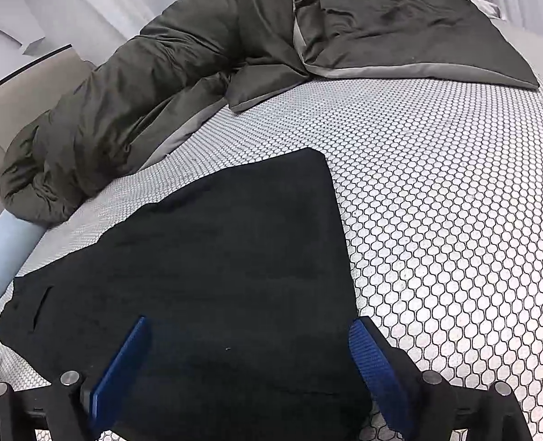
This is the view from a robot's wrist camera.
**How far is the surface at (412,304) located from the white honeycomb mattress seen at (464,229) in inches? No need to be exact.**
3 inches

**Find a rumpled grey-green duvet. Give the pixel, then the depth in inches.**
(156,95), 24 inches

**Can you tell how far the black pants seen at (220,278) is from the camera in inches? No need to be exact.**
9 inches

